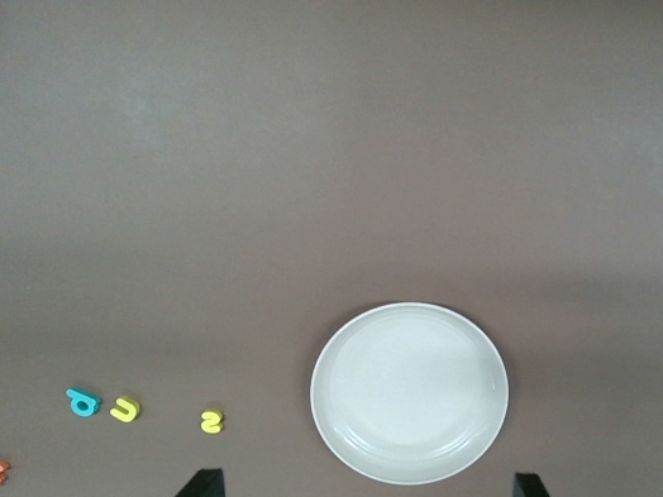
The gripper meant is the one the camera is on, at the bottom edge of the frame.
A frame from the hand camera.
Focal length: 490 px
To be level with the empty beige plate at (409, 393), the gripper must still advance 34.2 centimeters.
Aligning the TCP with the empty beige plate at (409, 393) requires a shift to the right.
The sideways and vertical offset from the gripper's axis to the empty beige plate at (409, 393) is 1.8 centimeters right and 7.3 centimeters down.
